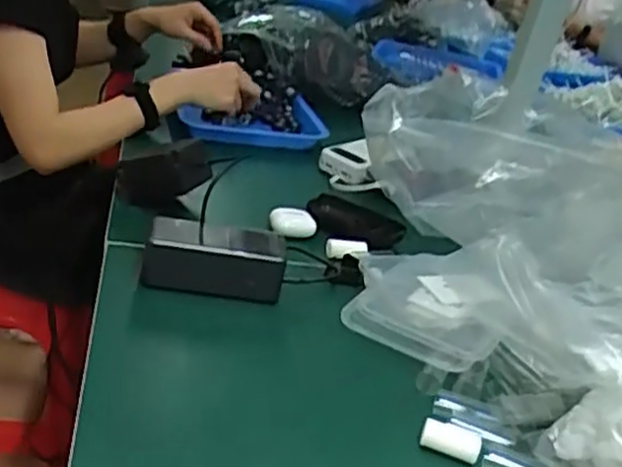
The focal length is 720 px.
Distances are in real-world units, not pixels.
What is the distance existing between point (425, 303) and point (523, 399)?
0.138m

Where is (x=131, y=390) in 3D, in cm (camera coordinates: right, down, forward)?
(-14.3, 12.5, 55.8)

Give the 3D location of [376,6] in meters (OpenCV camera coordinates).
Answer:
(0.221, -0.796, 2.617)

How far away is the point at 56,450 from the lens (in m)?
1.118

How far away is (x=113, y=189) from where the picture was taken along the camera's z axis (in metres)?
0.824

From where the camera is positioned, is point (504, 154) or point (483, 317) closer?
point (483, 317)

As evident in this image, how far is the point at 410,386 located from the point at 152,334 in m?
0.224

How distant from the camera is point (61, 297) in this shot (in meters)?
1.067

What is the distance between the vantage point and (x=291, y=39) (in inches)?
57.12

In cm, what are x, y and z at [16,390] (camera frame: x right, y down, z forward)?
(-62.4, 33.3, 145.0)

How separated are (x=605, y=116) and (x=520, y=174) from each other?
86.9 cm

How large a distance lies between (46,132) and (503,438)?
701 millimetres

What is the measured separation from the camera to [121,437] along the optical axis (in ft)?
1.665

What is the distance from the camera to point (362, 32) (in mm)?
2199

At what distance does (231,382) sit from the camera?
58.3 cm

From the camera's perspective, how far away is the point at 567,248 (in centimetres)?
74.5

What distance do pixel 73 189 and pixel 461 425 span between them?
0.531 meters

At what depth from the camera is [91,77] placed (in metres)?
1.331

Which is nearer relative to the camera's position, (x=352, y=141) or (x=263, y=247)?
(x=263, y=247)

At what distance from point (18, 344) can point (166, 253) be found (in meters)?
1.142

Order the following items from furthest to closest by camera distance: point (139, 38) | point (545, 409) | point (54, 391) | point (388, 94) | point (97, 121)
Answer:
1. point (139, 38)
2. point (54, 391)
3. point (97, 121)
4. point (388, 94)
5. point (545, 409)

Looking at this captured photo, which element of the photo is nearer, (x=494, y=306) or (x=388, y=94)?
(x=494, y=306)

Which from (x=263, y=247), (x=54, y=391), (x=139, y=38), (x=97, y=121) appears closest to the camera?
(x=263, y=247)
